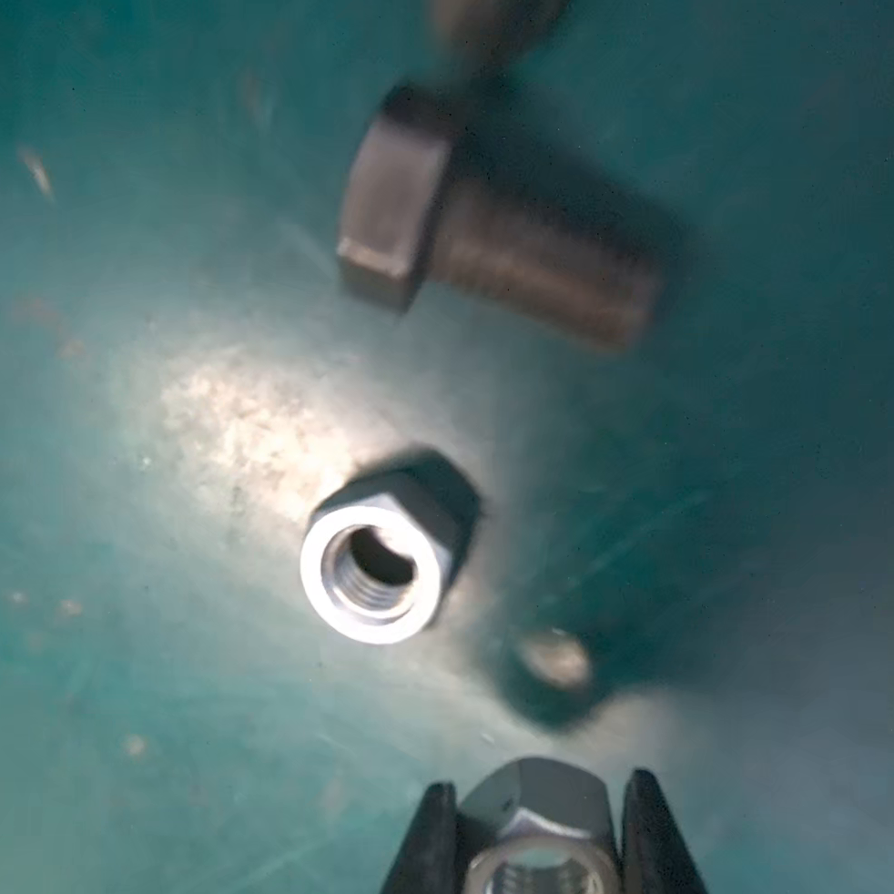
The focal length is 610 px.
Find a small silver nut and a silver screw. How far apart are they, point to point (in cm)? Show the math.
Small silver nut: at (536, 817), depth: about 8.1 cm
Silver screw: at (427, 221), depth: about 7.4 cm
Difference in the image plane: about 7.2 cm
Depth difference = 8.1 - 7.4 = 0.7 cm
Distance = sqrt(difference in the image plane^2 + depth difference^2) = sqrt(7.2^2 + 0.7^2) = 7.2 cm
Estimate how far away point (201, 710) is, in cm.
12.3
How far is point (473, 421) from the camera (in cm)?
10.1
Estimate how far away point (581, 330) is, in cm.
8.3
